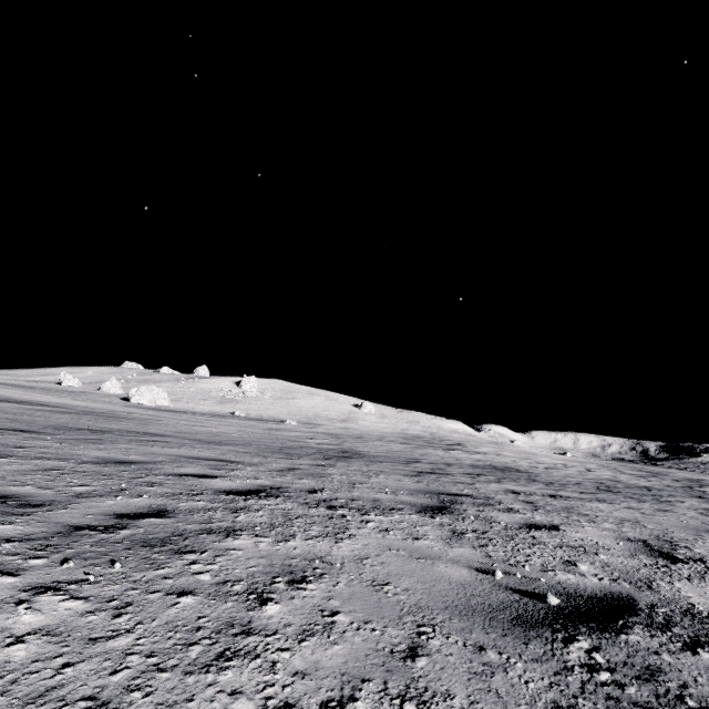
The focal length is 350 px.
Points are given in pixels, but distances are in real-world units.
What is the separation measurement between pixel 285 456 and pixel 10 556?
7.43m

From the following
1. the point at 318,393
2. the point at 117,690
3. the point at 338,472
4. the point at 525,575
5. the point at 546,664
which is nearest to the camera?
the point at 117,690

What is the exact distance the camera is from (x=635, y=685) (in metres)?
1.25

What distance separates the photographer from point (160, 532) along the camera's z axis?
7.27 ft

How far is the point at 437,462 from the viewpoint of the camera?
49.1ft

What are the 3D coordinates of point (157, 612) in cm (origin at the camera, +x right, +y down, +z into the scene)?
(-74, 97, 133)

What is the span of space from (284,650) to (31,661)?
0.72 meters

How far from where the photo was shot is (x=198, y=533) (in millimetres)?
2289

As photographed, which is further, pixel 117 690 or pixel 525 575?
pixel 525 575

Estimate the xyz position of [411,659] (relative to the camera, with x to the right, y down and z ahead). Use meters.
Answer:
(0.20, 1.06, 1.23)

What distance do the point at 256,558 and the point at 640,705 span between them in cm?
169

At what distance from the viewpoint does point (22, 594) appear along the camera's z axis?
4.39ft

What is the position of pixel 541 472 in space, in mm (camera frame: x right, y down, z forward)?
(8680, 5486, 16484)

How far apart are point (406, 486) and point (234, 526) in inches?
160

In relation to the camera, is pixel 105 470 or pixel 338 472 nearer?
pixel 105 470

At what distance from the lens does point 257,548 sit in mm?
2139

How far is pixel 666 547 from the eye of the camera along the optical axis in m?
3.68

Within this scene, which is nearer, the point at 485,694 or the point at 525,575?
the point at 485,694

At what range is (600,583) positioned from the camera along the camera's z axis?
2295 mm

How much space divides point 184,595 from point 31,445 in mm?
5450

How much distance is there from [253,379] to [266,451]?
62.5 metres

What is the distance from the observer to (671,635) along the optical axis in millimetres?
1672

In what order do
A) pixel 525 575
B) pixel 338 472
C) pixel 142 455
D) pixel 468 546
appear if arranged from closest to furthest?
pixel 525 575 → pixel 468 546 → pixel 142 455 → pixel 338 472
